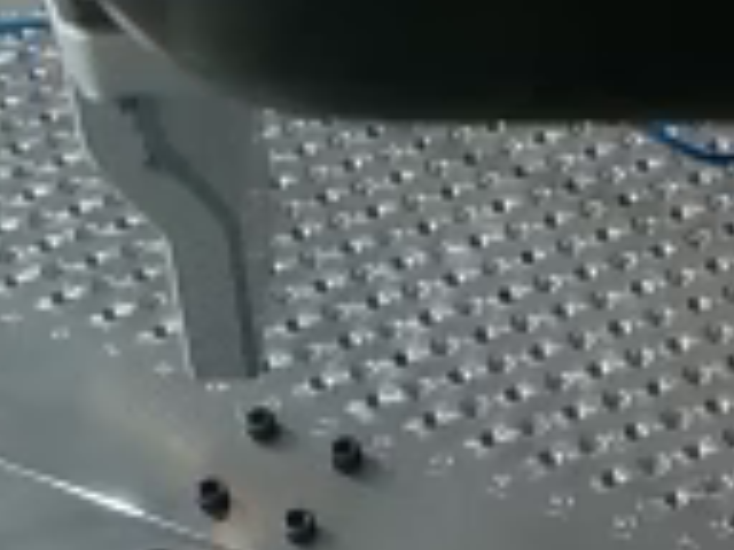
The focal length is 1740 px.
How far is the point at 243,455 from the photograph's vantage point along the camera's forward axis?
1.781ft

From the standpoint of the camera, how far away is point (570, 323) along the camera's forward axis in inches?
22.57

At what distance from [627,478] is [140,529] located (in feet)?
0.48

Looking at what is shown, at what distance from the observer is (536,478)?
0.53 metres

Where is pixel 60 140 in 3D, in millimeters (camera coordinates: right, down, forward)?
(-116, -51, 662)

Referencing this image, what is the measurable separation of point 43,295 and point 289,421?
10.8cm

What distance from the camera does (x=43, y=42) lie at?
0.71 m

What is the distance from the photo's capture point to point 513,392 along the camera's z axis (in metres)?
0.55

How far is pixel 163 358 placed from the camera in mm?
574

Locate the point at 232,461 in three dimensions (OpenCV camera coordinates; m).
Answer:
(-0.042, 0.058, 0.542)

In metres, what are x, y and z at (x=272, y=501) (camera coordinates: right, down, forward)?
(-0.029, 0.069, 0.530)

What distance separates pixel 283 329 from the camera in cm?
58.0

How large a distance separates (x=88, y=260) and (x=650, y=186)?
0.657ft

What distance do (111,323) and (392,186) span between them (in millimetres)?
114

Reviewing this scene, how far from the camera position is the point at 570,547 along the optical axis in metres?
0.51

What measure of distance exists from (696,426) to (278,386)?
134mm

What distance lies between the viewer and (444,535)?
20.30 inches

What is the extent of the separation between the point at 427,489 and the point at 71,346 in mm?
135
